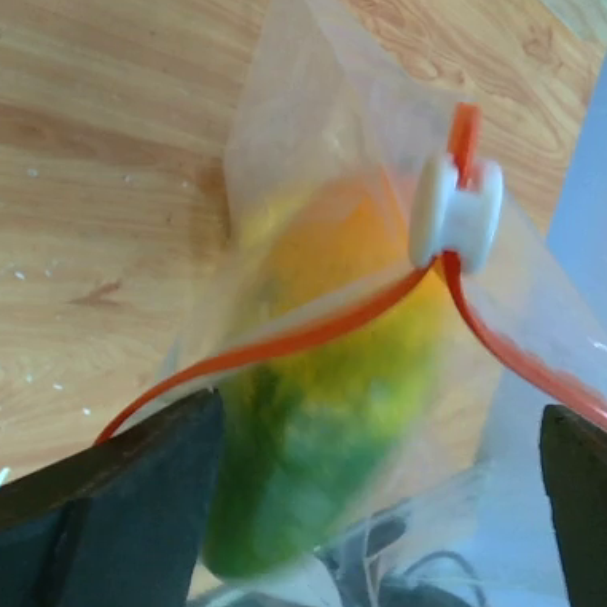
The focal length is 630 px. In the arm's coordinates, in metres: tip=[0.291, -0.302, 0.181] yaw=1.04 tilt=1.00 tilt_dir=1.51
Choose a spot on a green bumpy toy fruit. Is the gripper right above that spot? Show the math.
Green bumpy toy fruit: at (278, 462)
Where the gripper would land: (23, 254)
Gap right in the picture ≈ -0.019 m, ignoring height (the point only appears right of the landing spot because of the viewpoint)
Gap up in the picture ≈ -0.010 m
Picture right, in the arm's axes = (cos(yaw), sin(yaw)) = (cos(1.04), sin(1.04)) = (0.506, 0.862)
Picture up, in the arm's axes = (-sin(yaw), cos(yaw)) = (-0.862, 0.506)
Move = gap right × picture right + gap up × picture up = -0.019 × (0.506, 0.862) + (-0.010) × (-0.862, 0.506) = (-0.001, -0.021) m
New position = tip + move = (0.291, -0.302) + (-0.001, -0.021) = (0.290, -0.323) m
Distance to move = √((-0.001)² + (-0.021)²) = 0.021 m
Lined up (within 0.02 m)? 0.021 ≥ 0.02, so no
